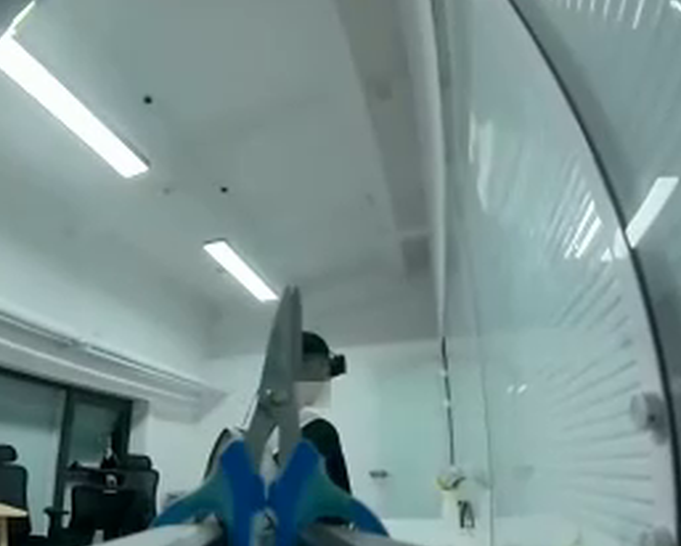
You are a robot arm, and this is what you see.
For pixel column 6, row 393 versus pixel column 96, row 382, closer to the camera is pixel column 6, row 393.
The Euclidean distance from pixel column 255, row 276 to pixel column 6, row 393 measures 9 feet.
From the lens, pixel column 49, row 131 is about 8 feet away.
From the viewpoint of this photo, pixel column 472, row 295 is 5 feet away.
